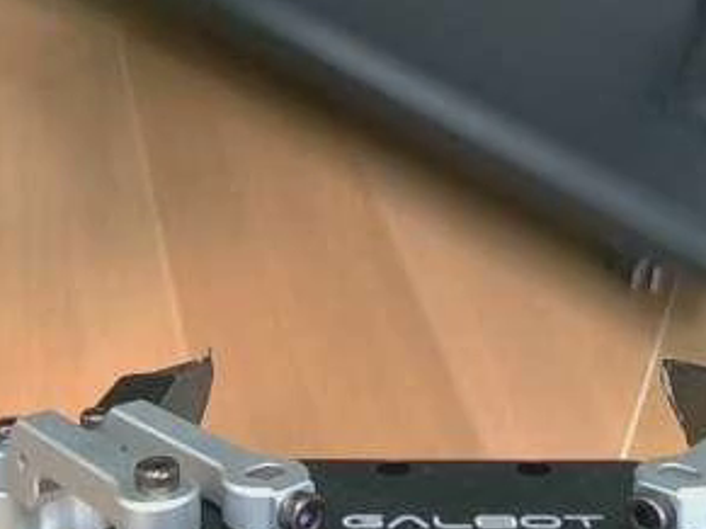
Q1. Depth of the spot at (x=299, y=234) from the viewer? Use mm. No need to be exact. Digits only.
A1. 545

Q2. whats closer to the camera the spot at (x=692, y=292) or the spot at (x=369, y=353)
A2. spot at (x=369, y=353)

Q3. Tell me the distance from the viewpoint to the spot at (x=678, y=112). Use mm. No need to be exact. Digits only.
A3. 599

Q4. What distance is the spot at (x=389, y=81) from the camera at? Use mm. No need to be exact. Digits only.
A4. 536

